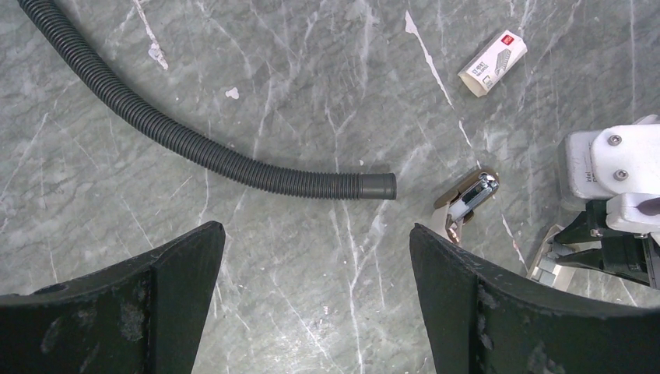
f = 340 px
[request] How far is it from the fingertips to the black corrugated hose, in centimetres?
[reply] 15.7 centimetres
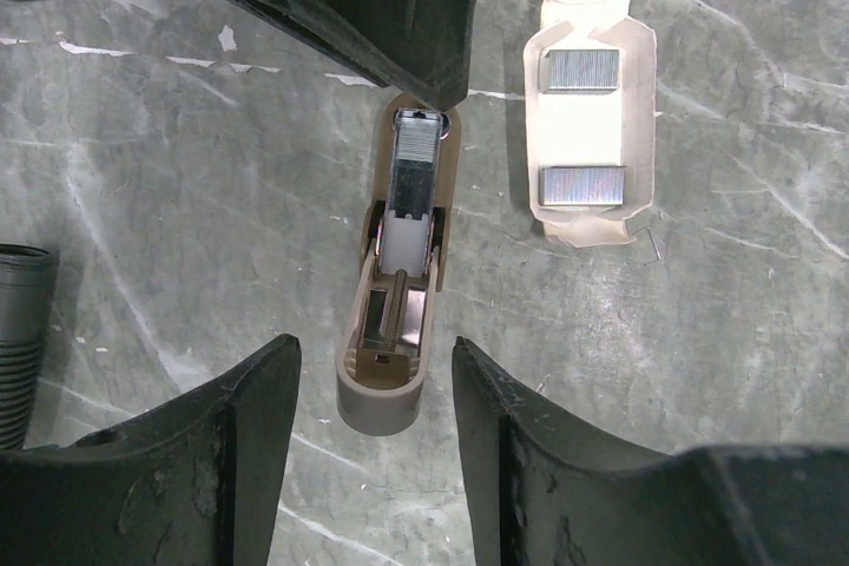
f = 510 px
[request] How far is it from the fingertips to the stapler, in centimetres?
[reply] 2.5 centimetres
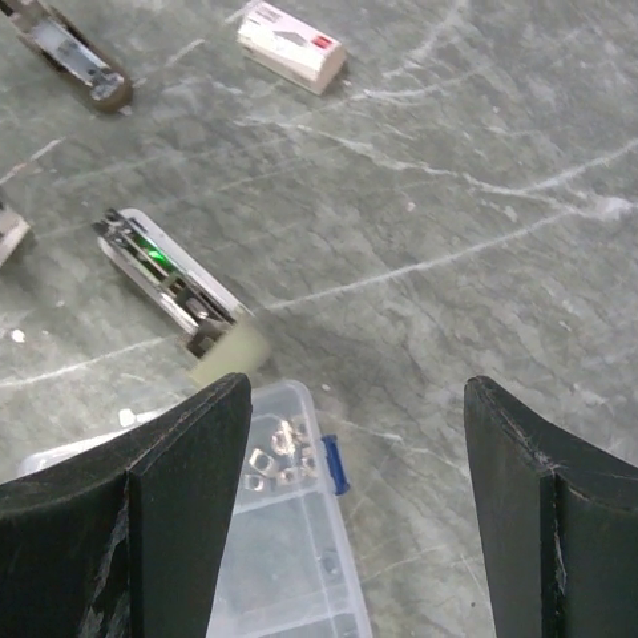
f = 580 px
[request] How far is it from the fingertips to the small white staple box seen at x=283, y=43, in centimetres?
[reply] 24.2 centimetres
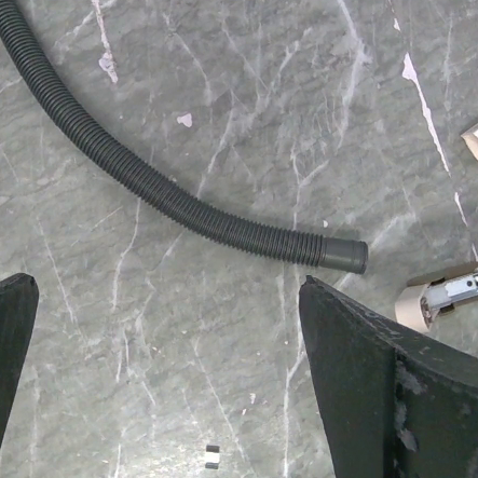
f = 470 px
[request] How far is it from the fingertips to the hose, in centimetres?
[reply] 20.6 centimetres
